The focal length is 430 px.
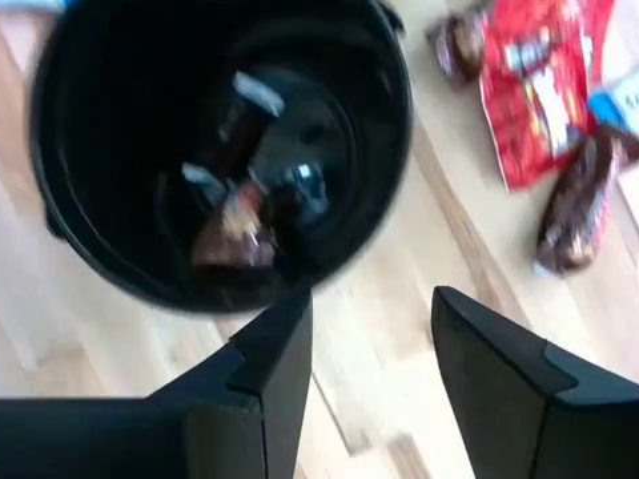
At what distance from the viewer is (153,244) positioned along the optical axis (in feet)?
0.682

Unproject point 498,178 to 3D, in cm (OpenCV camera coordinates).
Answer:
(11.4, -3.9, 27.0)

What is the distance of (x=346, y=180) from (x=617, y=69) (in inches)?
7.23

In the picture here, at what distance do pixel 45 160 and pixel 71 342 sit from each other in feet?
0.554

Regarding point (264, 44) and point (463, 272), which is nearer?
point (264, 44)

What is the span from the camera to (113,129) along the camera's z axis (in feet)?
0.708

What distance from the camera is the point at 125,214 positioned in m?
0.206

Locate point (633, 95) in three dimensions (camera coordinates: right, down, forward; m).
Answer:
(0.192, -0.088, 0.252)

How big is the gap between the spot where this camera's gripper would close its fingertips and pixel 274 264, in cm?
11.2

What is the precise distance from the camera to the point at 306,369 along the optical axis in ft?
0.307

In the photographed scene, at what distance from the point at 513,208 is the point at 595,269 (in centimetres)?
6.7

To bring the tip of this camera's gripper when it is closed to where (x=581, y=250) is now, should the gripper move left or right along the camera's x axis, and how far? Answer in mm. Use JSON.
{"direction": "right", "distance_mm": 139}

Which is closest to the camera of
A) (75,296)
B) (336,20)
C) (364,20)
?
(364,20)

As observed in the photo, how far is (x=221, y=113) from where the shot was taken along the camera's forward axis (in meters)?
0.271

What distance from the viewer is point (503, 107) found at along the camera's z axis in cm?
24.6

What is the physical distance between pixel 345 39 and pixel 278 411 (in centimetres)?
17.5

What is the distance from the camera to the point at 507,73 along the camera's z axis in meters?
0.248

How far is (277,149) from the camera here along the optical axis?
0.276 meters

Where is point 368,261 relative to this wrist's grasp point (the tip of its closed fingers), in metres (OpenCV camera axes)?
(0.015, -0.004, 0.170)

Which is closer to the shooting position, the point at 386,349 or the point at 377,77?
the point at 377,77

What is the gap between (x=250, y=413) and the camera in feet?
0.186

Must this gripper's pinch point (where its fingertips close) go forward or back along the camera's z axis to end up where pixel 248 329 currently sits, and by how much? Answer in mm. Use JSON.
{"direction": "back", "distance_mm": 27}

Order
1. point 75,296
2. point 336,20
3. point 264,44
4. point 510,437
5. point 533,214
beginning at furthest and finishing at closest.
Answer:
point 75,296 → point 533,214 → point 264,44 → point 336,20 → point 510,437

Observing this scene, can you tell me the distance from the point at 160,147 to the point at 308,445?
0.214 meters

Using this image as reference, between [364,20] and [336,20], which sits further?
[336,20]

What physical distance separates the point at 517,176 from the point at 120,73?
0.225 meters

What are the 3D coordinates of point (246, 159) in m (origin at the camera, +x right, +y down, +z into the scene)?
(-0.045, -0.050, 0.272)
